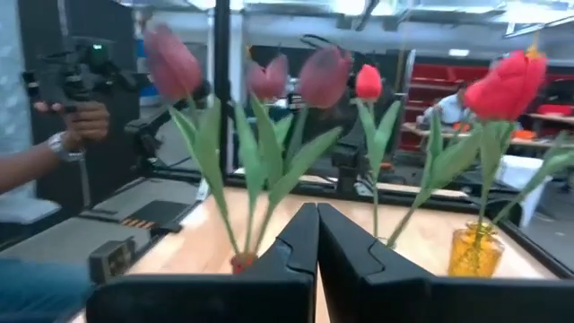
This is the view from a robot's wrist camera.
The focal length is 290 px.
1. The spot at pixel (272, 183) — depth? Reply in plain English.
From the viewpoint of this photo, the spot at pixel (272, 183) is 26.1 cm away.
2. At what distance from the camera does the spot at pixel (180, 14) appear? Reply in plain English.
The spot at pixel (180, 14) sits 462.1 cm from the camera.
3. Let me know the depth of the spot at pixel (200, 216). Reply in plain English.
The estimated depth of the spot at pixel (200, 216) from the camera is 64.5 cm.
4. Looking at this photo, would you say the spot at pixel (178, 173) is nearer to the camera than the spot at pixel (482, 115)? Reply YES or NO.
NO
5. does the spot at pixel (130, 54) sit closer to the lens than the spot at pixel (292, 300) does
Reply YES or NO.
NO
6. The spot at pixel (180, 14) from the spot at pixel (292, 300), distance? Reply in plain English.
The Euclidean distance from the spot at pixel (180, 14) to the spot at pixel (292, 300) measures 545.8 cm.
